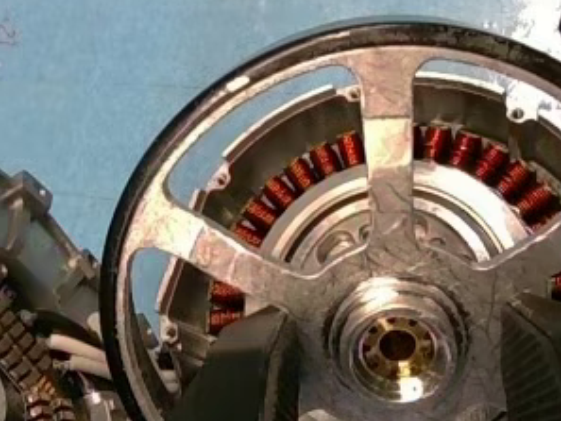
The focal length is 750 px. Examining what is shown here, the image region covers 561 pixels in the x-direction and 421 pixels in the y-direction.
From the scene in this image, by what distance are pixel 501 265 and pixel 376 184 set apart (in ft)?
0.064

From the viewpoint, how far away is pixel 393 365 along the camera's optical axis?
0.098 meters

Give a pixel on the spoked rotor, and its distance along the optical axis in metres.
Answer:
(395, 312), 0.094 metres

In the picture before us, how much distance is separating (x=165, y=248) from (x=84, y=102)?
0.135 metres

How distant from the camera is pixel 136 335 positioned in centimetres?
10.9

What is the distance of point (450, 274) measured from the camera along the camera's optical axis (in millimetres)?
94

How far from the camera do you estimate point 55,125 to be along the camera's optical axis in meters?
0.222

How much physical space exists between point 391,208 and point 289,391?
26 millimetres

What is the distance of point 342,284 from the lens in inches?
3.75

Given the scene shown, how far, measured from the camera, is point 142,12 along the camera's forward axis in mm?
224

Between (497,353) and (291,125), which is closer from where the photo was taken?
(497,353)

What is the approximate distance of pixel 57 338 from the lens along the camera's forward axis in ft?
0.389

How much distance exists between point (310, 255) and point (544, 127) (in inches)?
1.58

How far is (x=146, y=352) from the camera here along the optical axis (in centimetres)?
11.1

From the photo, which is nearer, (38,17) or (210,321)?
(210,321)

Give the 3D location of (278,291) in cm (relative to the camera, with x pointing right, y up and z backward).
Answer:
(0.0, -1.1, -9.7)

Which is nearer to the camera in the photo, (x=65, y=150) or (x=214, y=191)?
(x=214, y=191)

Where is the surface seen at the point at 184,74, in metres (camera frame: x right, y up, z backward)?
(-0.027, 0.038, -0.213)
